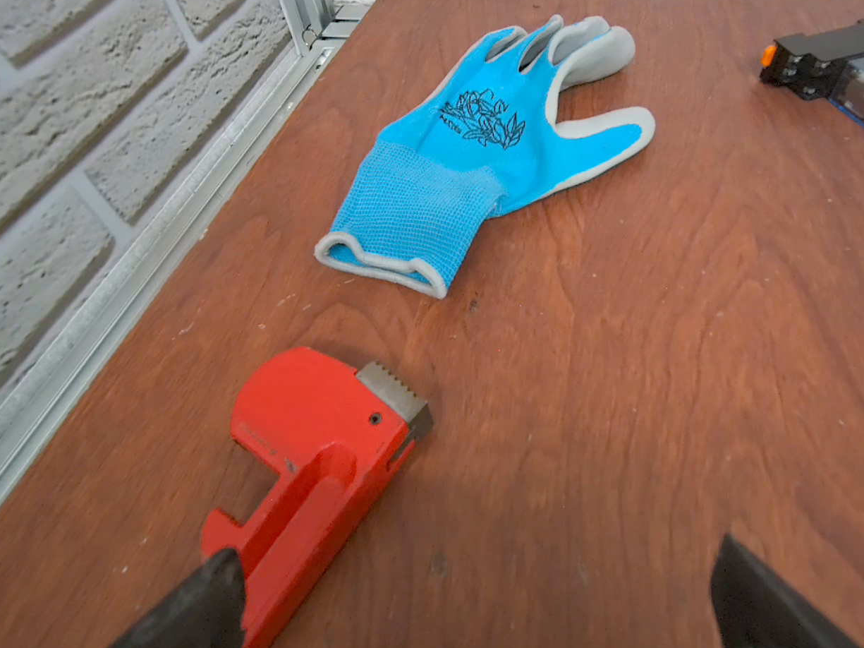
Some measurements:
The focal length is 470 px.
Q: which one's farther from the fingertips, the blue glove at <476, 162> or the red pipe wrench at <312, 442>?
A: the blue glove
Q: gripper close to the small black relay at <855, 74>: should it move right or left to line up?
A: right
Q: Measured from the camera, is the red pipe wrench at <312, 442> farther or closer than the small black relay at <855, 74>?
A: closer
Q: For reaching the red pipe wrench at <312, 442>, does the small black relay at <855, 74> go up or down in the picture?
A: down
